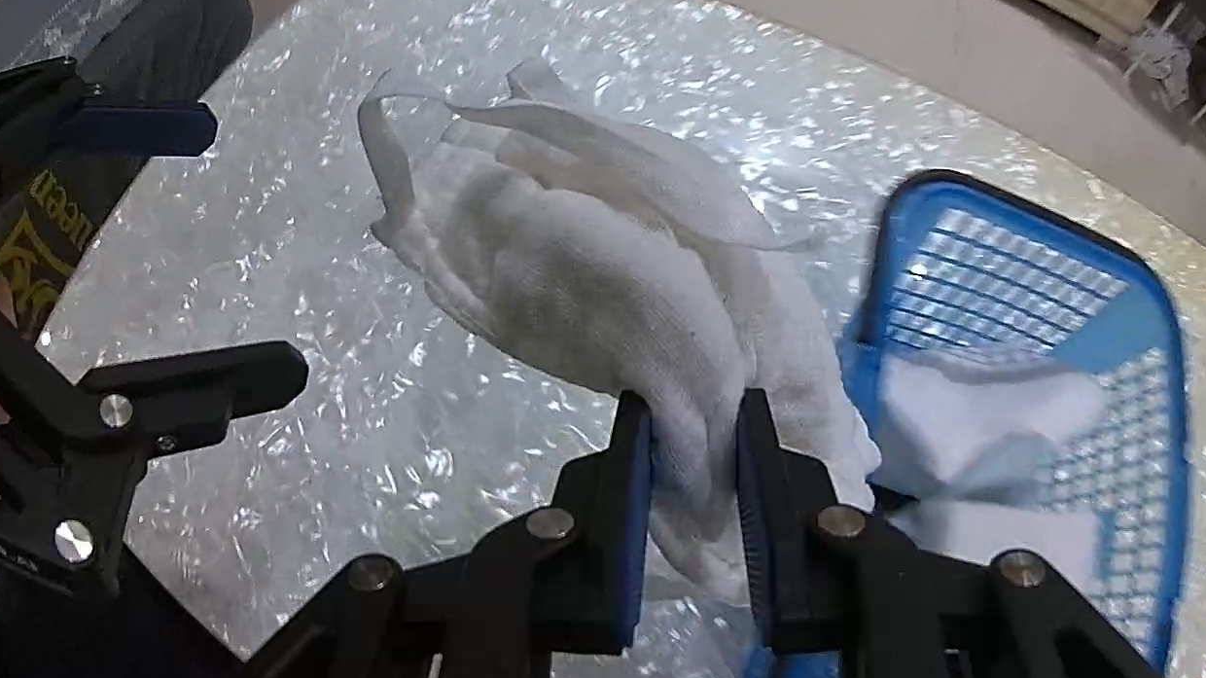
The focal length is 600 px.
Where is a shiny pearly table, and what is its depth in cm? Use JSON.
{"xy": [300, 449], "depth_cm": 26.9}
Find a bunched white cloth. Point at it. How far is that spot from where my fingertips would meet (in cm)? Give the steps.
Where the fingertips would meet: pixel (697, 418), depth ~ 12.9 cm
Bunched white cloth: pixel (591, 274), depth ~ 10.9 cm
Ahead = object depth - fingertip depth = 10.9 - 12.9 = -2.0 cm
Right of the fingertips ~ -2.0 cm
Down from the fingertips ~ -3.3 cm
Straight-line distance = sqrt(ahead**2 + right**2 + down**2) = sqrt((-2.0)**2 + (-2.0)**2 + (-3.3)**2) = 4.3 cm
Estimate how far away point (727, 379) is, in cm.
10.6
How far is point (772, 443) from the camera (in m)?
0.093
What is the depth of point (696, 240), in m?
0.114
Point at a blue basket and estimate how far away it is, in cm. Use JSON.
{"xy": [1029, 265], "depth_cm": 26.1}
